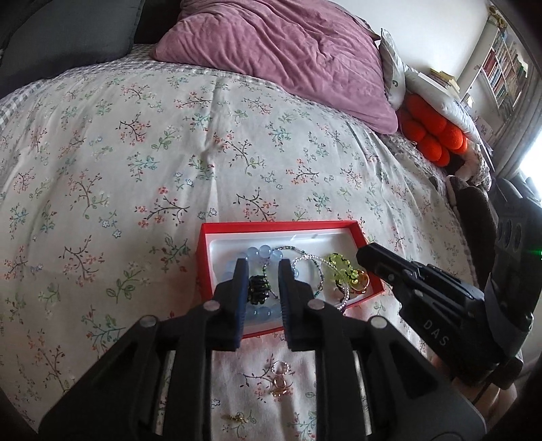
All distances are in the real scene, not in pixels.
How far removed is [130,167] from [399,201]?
49.9 centimetres

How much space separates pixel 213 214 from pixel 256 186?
2.89 inches

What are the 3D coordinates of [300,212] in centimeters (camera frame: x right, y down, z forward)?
(5.2, -0.2, 27.4)

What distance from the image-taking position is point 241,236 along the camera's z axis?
181 millimetres

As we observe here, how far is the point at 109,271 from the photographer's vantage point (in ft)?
0.485

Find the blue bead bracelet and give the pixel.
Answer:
[261,254]

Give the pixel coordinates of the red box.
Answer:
[210,237]

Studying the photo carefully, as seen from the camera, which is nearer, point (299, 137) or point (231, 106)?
point (231, 106)

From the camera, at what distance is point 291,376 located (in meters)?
0.154

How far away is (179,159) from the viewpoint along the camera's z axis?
25.1 centimetres

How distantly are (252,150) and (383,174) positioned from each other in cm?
29.5

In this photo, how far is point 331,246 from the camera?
218 millimetres

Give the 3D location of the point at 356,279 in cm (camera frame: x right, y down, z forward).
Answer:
(9.2, 6.5, 18.3)

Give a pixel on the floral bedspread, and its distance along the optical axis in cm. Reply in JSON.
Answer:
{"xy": [136, 153], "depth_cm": 23.1}

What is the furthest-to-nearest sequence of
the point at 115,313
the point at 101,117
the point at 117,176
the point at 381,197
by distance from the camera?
the point at 381,197
the point at 101,117
the point at 117,176
the point at 115,313

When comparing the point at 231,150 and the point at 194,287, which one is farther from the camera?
the point at 231,150

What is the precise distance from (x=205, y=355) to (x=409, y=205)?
1.658 ft

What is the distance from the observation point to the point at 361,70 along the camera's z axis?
0.512 m

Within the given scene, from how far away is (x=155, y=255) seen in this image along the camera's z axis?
0.174 m

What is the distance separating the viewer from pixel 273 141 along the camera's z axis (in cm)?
31.0
